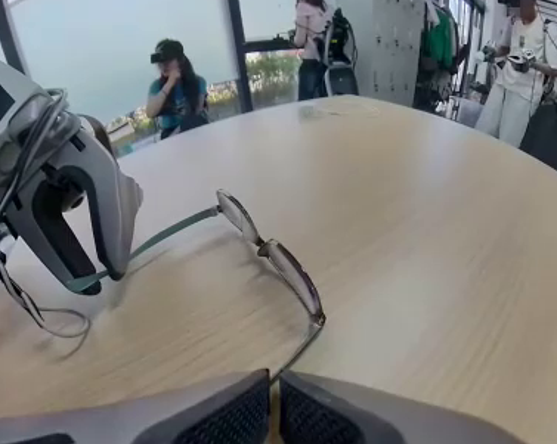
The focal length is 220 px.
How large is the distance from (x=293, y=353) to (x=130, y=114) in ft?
7.35

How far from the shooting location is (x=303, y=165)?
31.4 cm

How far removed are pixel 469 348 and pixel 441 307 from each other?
3.5cm

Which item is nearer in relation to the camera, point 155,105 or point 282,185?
point 282,185

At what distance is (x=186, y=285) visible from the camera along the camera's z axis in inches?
6.71

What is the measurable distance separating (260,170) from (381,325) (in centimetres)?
25.1

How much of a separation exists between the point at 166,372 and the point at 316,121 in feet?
1.66

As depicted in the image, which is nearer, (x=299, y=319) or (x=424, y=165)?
(x=299, y=319)

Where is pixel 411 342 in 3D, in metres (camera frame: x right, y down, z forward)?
(0.085, 0.074, 0.116)

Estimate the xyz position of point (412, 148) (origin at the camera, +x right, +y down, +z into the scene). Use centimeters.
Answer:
(22.7, -13.2, 34.9)

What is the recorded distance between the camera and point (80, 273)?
13.1cm

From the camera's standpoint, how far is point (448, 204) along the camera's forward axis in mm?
225

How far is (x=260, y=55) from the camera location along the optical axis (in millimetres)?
1990

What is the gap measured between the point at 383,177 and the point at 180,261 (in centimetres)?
25.6

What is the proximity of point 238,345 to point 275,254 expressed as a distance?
2.72 inches

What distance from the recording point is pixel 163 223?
0.24m

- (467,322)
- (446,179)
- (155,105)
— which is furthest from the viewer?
(155,105)

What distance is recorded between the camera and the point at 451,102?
2684mm

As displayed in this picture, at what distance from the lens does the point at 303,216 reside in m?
0.23

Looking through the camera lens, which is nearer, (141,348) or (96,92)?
(141,348)

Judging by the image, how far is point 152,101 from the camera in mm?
1338

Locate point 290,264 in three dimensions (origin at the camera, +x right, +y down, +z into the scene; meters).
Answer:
(0.008, 0.030, 0.153)

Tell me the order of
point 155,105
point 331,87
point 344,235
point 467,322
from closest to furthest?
1. point 467,322
2. point 344,235
3. point 155,105
4. point 331,87
